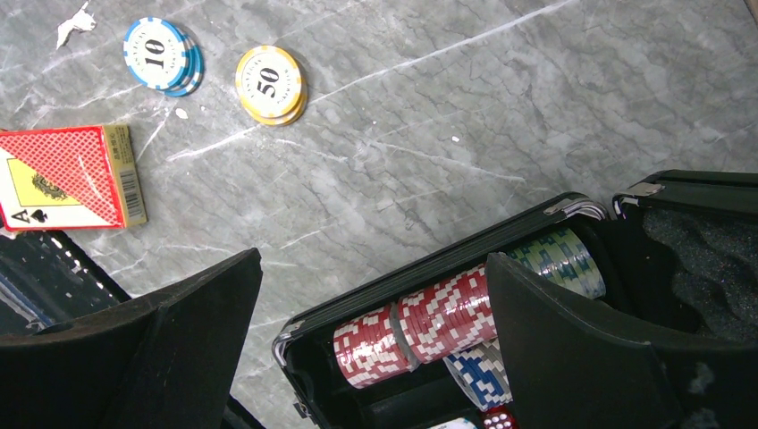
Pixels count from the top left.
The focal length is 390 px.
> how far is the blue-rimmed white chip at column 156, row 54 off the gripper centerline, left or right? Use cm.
That's 13.0 centimetres left.
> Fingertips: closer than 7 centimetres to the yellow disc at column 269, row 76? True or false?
False
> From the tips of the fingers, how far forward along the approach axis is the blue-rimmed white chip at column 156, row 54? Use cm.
It's 13.5 centimetres.
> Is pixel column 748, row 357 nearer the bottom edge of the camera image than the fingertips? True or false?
True.
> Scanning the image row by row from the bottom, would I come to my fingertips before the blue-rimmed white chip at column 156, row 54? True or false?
True.
